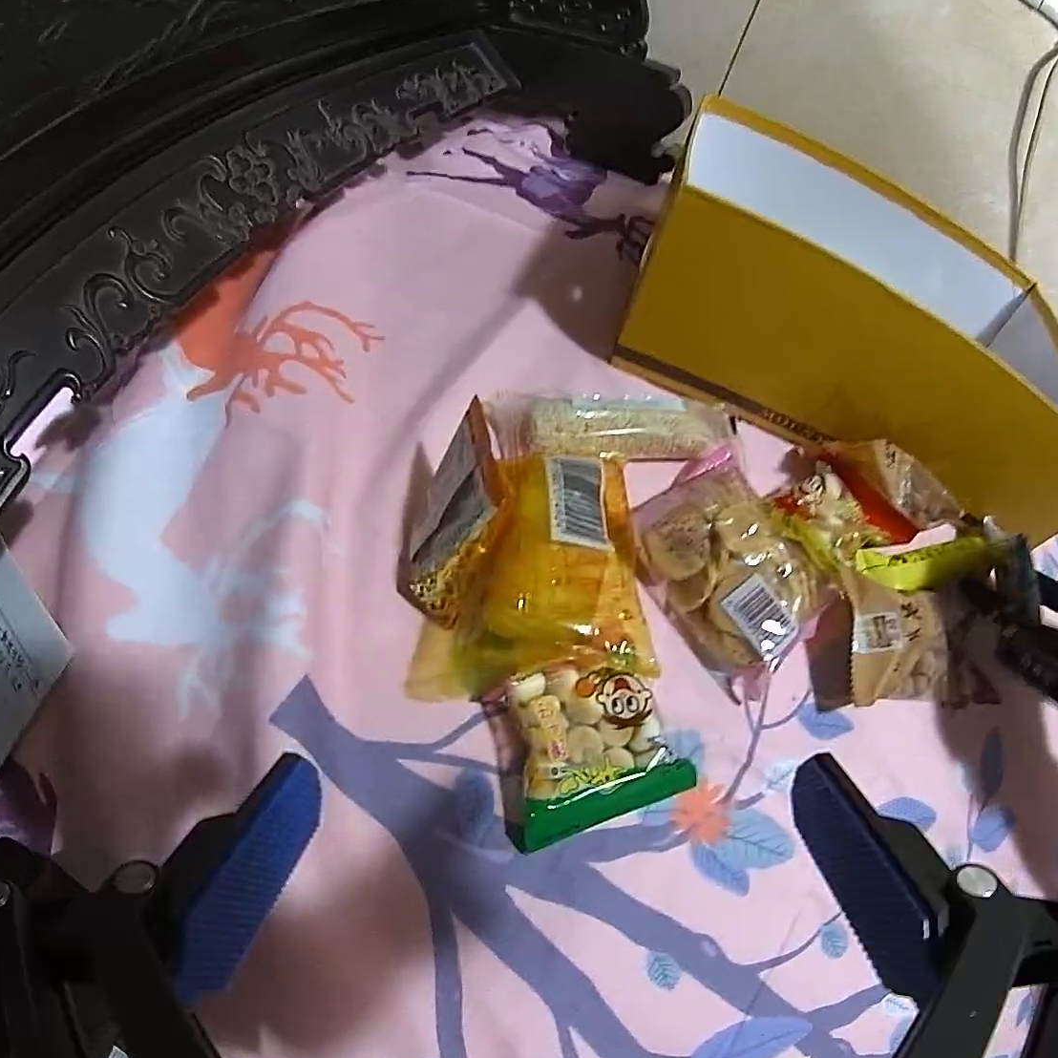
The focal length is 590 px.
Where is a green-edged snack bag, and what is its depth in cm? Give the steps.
Pixel: (593, 734)
Edge pixels: (550, 667), (610, 819)
Size in the image = sqrt((610 - 550)^2 + (819 - 667)^2) = 163 px
Actual size ≈ 6.0 cm
Distance from the camera = focal length * actual size / size in the image = 590 * 6.0 / 163 = 21.7 cm
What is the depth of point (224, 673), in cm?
19.6
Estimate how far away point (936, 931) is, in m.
0.06
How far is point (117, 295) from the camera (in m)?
0.18
